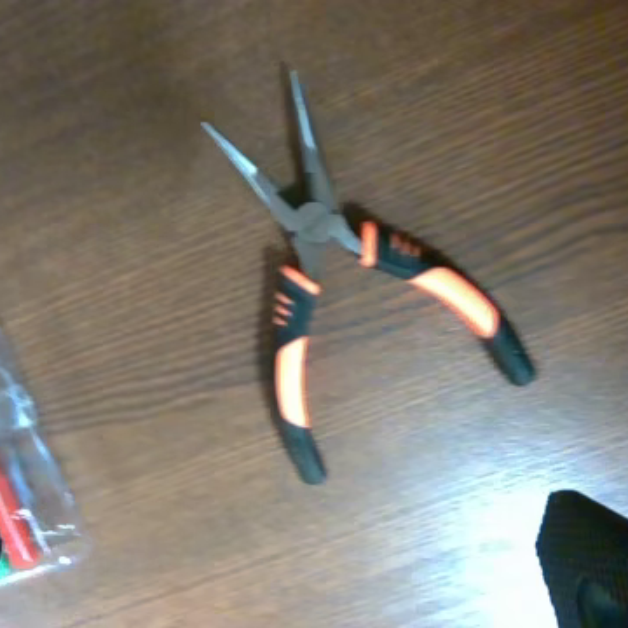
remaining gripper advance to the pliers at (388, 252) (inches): 5.5
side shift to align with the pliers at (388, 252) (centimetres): 4.7 right
